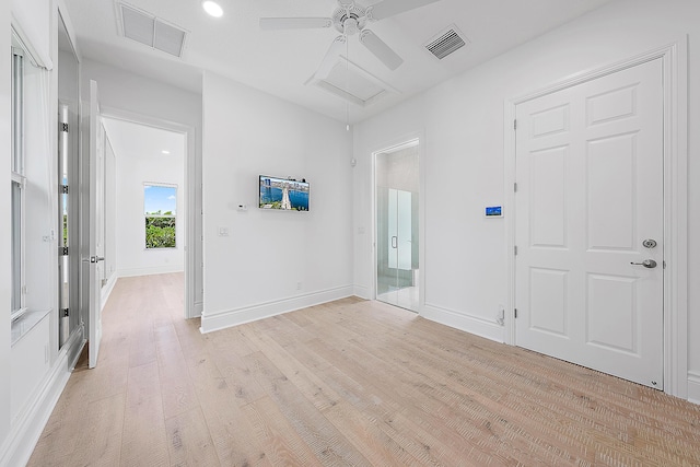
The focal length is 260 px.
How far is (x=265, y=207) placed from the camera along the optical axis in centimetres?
346

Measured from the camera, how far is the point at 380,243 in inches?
175

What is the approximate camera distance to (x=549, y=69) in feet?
7.97

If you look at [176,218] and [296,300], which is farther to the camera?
[176,218]

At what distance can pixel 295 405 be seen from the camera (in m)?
1.79

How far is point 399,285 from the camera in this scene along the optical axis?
4406 mm

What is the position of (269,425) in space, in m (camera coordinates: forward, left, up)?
(1.60, 0.50, -1.19)

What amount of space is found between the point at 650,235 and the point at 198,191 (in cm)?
466

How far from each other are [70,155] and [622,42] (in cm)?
496

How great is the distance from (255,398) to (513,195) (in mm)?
2953

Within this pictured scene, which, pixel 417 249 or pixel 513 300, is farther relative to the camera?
pixel 417 249

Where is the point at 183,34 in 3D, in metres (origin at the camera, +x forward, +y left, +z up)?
(2.46, 1.58, 1.89)

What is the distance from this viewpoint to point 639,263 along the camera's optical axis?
2.00m

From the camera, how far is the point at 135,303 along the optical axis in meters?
4.21

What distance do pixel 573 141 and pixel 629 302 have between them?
1402 millimetres

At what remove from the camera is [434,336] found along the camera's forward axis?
292 cm

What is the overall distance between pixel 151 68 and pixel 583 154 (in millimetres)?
4529

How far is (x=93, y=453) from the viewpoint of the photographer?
139cm

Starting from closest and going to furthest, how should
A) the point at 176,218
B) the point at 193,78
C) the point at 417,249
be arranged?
the point at 193,78
the point at 417,249
the point at 176,218

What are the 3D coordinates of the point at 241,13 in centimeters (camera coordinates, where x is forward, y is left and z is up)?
(222, 93, 188)

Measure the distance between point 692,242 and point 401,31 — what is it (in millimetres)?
2780

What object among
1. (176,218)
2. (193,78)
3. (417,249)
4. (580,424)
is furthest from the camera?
(176,218)

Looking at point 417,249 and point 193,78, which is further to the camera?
point 417,249
